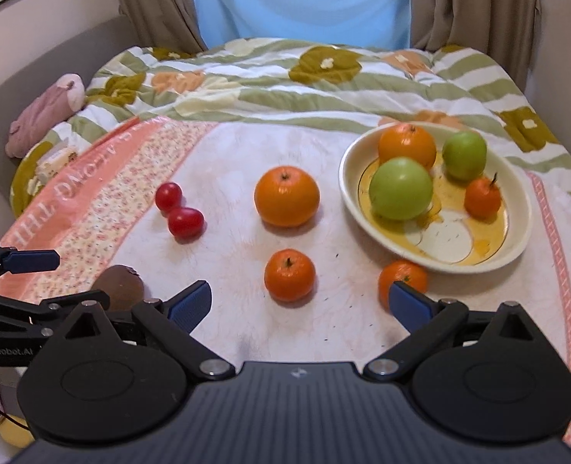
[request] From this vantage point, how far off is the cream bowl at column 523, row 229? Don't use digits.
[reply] Seven inches
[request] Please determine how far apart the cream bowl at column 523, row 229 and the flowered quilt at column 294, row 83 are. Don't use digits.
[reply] Thirty-two inches
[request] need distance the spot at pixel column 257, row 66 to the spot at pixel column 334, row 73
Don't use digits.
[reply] Thirteen inches
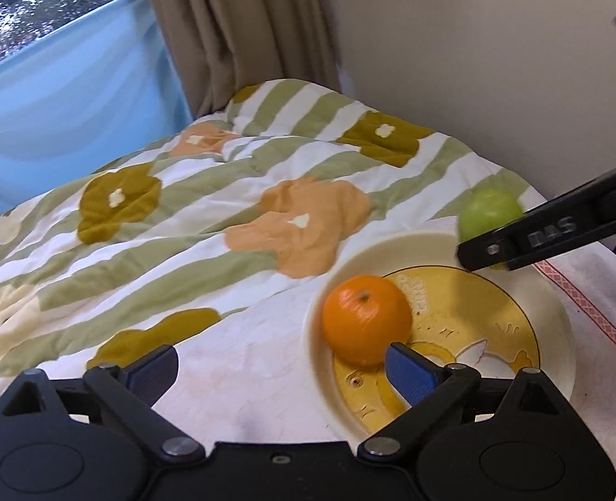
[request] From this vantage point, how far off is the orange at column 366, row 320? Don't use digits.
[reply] Eight inches
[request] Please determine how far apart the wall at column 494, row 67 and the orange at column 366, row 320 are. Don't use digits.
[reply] Thirty-four inches
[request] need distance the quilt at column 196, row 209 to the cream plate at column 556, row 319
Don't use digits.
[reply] Twenty-five inches
